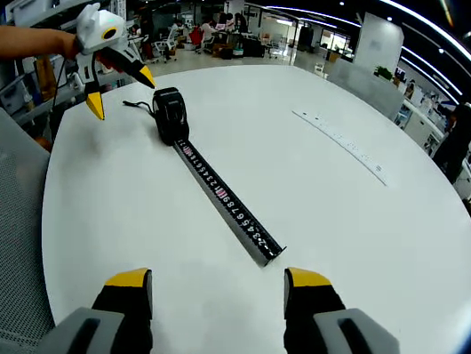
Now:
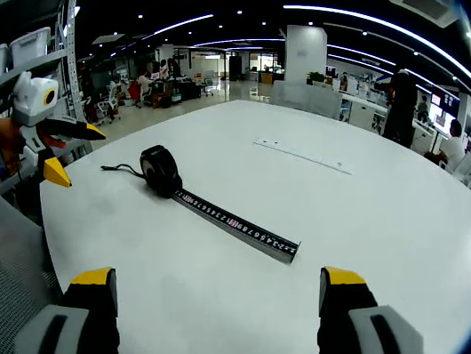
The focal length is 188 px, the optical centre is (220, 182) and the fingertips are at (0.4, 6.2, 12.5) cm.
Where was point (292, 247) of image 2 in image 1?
[273, 249]
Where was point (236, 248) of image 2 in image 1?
[216, 225]
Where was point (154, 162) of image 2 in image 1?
[161, 103]
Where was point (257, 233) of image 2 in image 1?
[241, 214]
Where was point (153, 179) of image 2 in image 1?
[159, 121]
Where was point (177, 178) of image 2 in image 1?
[185, 125]
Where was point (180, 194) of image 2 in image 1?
[182, 144]
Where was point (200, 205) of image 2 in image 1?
[196, 162]
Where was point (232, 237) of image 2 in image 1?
[215, 209]
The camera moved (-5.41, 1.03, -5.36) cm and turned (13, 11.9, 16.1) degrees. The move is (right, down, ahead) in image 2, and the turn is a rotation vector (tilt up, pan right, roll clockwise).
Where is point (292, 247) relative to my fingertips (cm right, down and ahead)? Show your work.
Same point in image 1: (273, 249)
Lens distortion: too large to triangulate
Estimated depth: about 22.8 cm
Right of the camera: about 9.7 cm
Down from the camera: about 8.6 cm
Offset = (right, down, depth) - fingertips = (9.7, 8.6, 22.8) - (0.4, 6.2, 12.5) = (9.3, 2.4, 10.3) cm
Between the fingers? no
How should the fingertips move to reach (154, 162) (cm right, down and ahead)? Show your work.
Same point in image 1: (161, 103)
Lens distortion: too large to triangulate
Estimated depth: about 31.4 cm
Right of the camera: about -11.6 cm
Down from the camera: about -3.6 cm
Offset = (right, down, depth) - fingertips = (-11.6, -3.6, 31.4) - (0.4, 6.2, 12.5) = (-12.0, -9.8, 18.9) cm
Between the fingers? no
